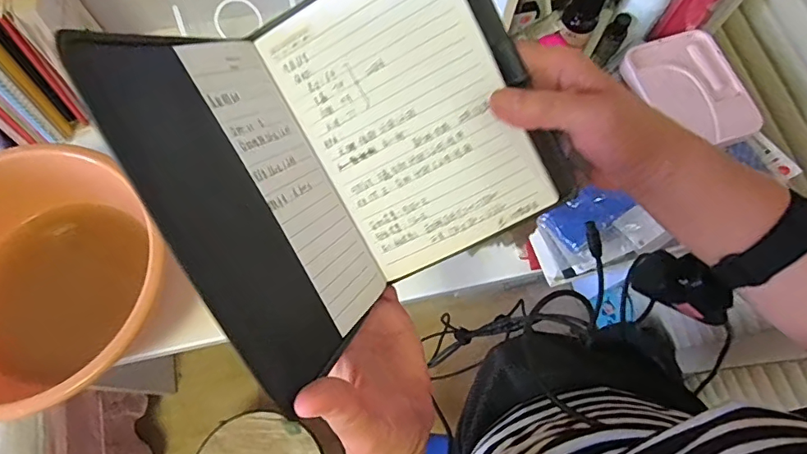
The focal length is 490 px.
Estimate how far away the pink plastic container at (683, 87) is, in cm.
66.8
